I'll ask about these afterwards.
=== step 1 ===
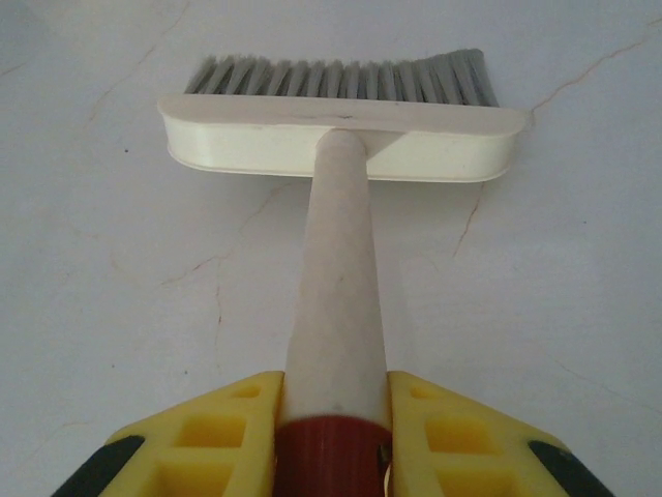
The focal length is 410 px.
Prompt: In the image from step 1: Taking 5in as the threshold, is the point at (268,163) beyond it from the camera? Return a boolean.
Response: true

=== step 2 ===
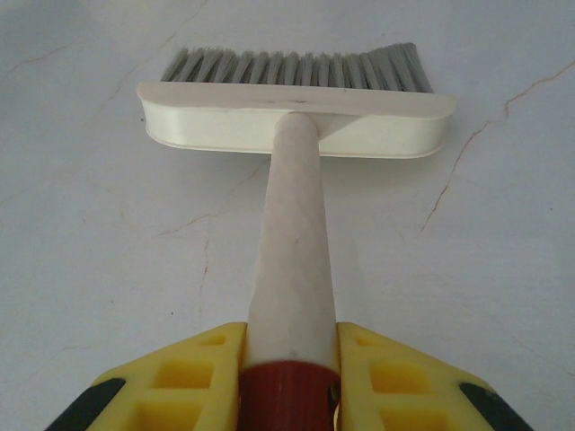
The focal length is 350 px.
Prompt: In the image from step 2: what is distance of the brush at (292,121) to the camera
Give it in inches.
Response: 6.0in

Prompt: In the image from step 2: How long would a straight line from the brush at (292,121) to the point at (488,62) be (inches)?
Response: 5.3in

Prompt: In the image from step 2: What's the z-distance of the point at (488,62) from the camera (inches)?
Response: 8.0in

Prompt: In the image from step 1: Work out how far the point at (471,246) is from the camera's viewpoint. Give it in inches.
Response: 7.5in

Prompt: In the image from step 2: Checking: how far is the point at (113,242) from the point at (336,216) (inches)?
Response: 5.9in

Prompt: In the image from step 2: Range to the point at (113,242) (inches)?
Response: 9.3in

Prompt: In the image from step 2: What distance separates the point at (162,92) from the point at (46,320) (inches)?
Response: 6.9in

